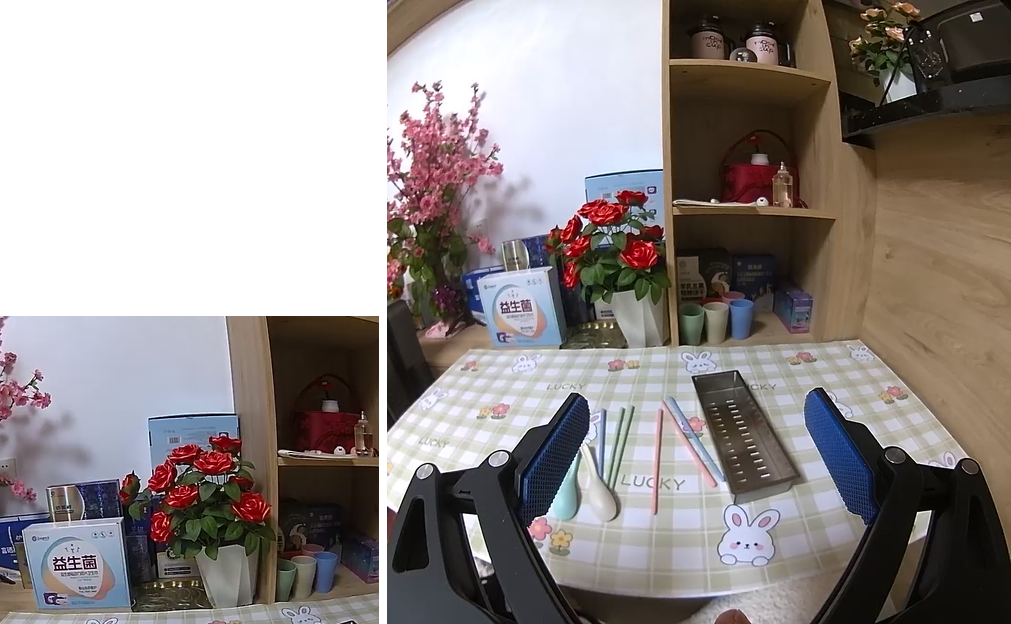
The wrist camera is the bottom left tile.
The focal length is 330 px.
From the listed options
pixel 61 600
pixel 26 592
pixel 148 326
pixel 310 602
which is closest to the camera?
pixel 310 602

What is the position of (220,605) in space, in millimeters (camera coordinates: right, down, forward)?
(82, 338, 775)

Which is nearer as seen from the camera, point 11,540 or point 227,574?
point 227,574

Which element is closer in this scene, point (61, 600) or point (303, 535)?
point (61, 600)

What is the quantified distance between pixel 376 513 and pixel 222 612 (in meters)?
0.598

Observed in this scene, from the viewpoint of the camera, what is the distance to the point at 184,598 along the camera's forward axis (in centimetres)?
86.0

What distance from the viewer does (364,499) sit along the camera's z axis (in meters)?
1.003

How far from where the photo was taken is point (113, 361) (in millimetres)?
1049

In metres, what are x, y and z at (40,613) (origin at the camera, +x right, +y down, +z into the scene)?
(-0.382, 0.354, 0.722)

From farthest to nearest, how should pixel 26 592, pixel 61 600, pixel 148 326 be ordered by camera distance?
pixel 148 326
pixel 26 592
pixel 61 600

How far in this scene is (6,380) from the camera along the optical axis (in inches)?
40.63

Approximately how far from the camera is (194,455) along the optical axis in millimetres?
718

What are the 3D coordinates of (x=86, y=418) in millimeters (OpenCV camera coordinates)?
(-337, -181, 1063)

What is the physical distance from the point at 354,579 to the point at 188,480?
2.116 feet

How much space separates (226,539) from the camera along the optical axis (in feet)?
2.215

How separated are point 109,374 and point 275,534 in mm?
733

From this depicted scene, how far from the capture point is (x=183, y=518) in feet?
2.223

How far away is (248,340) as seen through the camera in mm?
807

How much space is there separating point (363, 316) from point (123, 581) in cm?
94.3

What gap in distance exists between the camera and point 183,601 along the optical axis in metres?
0.836

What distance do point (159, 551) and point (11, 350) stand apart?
89.3cm

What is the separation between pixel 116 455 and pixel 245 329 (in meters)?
0.572
